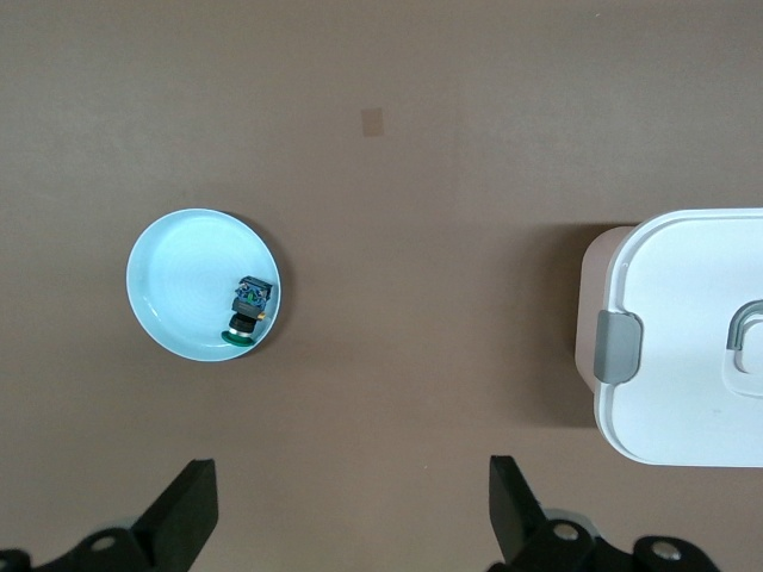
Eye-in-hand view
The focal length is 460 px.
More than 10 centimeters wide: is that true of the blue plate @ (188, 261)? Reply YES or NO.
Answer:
YES
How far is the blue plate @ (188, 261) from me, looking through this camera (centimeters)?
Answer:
56.0
